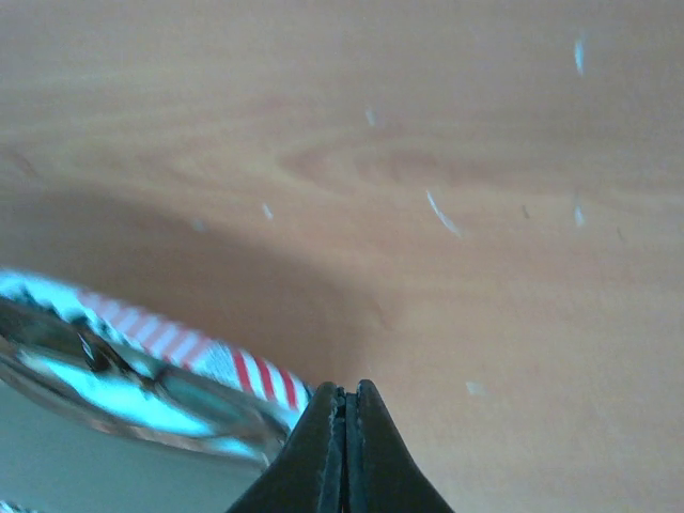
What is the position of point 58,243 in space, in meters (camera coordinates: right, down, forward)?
(-0.142, -0.006, 0.207)

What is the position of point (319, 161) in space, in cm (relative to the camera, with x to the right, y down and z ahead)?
(-1.1, -4.6, 20.7)

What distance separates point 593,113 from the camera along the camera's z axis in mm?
206

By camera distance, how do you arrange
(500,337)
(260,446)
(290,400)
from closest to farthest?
1. (290,400)
2. (260,446)
3. (500,337)

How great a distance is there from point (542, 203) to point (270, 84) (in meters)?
0.147

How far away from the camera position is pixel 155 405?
0.179m

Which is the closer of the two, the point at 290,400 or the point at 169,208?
the point at 290,400

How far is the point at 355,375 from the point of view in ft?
0.667

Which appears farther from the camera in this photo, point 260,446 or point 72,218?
point 72,218

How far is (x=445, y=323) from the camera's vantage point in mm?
203

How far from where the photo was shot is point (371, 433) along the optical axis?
0.220 ft

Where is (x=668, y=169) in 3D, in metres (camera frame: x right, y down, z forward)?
(0.161, -0.042, 0.204)

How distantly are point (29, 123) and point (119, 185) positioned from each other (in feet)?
0.185

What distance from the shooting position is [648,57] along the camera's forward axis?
0.676 feet

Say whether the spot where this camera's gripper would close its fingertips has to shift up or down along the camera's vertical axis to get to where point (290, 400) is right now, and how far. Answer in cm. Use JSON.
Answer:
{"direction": "down", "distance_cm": 2.4}

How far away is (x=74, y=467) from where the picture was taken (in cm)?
19.5

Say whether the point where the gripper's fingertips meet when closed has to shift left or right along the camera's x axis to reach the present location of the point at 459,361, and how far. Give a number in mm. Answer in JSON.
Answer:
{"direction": "right", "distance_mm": 55}

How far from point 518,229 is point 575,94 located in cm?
7.3

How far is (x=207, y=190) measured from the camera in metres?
0.207

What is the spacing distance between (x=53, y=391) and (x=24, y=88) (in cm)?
15.1

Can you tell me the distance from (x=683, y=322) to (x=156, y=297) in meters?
0.259

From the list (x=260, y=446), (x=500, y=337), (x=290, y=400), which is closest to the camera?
(x=290, y=400)

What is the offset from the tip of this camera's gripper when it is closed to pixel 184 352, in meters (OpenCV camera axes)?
(-0.060, 0.004, 0.060)

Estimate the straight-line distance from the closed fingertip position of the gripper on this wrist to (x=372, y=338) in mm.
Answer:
109

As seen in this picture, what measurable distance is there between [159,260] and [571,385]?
21.1 cm

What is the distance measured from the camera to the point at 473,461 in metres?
0.201

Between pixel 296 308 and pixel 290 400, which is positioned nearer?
pixel 290 400
